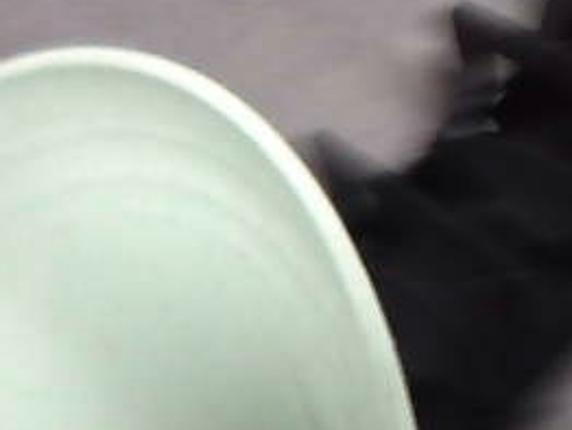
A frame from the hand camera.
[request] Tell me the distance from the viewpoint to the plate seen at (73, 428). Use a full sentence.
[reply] The distance between the lens and the plate seen at (73, 428) is 188 mm.
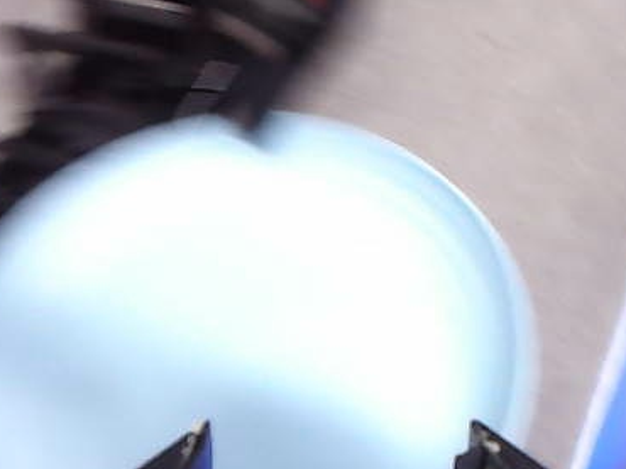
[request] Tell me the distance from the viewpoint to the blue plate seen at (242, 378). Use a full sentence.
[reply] The distance between the lens and the blue plate seen at (242, 378) is 298 mm.
